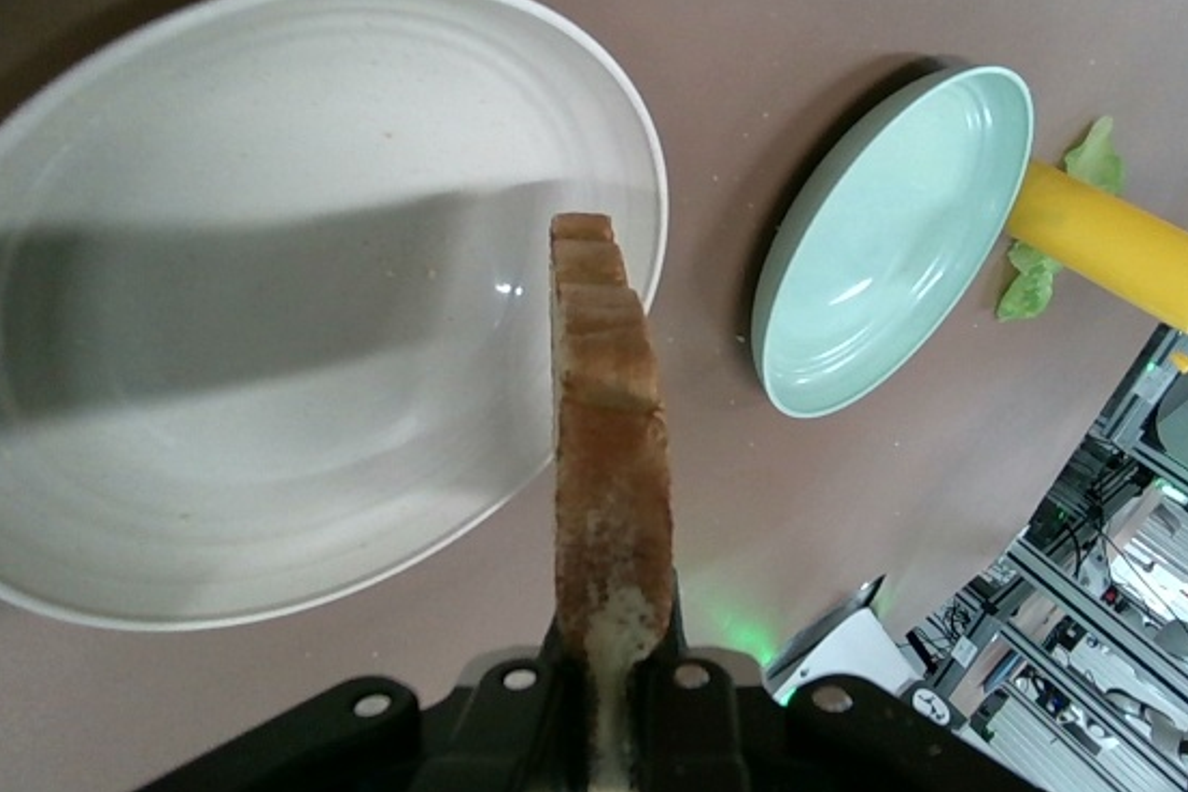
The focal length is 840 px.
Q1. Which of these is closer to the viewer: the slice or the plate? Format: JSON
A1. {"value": "slice"}

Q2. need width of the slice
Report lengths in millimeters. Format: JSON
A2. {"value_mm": 17}

